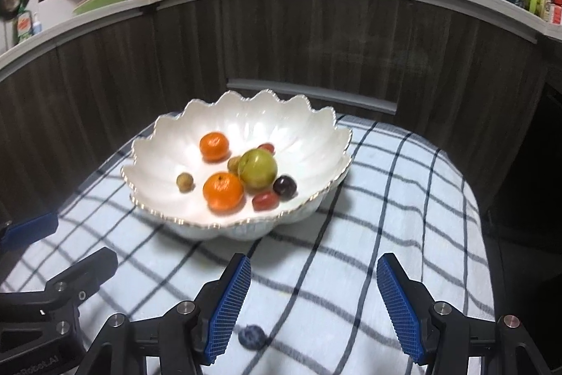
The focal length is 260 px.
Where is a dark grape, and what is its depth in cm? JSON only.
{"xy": [285, 186], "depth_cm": 28.8}
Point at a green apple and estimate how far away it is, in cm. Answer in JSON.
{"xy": [257, 167], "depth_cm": 28.2}
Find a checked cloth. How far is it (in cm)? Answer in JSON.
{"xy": [414, 202], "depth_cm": 30.4}
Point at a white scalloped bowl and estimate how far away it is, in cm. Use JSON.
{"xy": [310, 127], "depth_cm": 36.7}
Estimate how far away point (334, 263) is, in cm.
24.1
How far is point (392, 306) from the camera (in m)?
0.094
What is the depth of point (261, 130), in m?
0.397
